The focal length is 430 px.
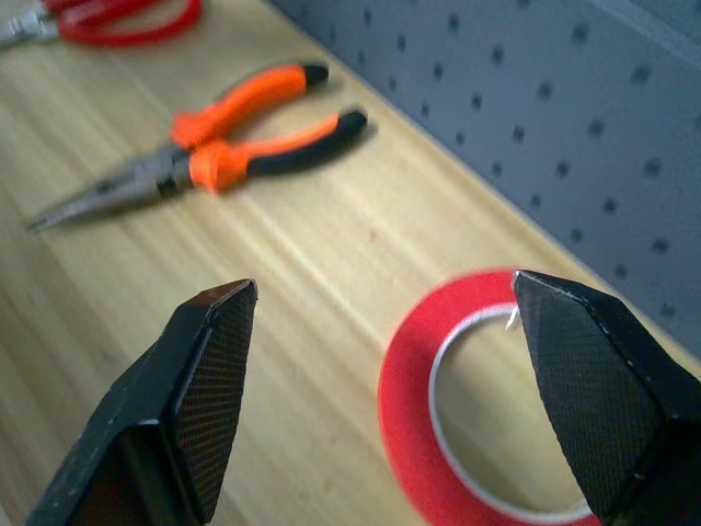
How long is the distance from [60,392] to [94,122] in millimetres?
136

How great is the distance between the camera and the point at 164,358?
2.64 inches

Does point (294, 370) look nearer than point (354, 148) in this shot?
Yes

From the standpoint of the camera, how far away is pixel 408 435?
0.161m

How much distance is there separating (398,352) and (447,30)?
0.457ft

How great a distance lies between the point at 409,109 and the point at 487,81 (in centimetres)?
5.4

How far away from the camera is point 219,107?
0.690ft

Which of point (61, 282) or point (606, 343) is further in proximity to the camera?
point (61, 282)

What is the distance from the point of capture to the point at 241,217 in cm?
20.1

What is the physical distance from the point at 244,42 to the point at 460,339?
0.208 m

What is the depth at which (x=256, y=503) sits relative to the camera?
0.496ft

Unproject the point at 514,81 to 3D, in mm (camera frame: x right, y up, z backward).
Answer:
(70, 74, -176)

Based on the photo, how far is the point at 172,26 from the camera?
254mm

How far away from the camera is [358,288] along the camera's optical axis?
19.0 cm

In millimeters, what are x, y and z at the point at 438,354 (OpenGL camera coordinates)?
(38, -38, -176)

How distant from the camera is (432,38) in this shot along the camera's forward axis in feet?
0.640

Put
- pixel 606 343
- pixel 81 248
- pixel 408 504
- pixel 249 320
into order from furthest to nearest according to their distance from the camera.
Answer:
pixel 81 248, pixel 408 504, pixel 249 320, pixel 606 343

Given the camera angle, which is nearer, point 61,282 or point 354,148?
point 61,282

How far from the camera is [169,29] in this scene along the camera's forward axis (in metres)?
0.253

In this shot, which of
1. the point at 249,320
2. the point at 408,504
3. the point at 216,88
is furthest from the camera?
the point at 216,88

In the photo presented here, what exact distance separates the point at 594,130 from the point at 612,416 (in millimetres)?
133

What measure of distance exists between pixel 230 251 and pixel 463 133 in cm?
12.7

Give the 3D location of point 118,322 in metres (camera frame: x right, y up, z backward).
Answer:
(-0.093, -0.025, -0.176)
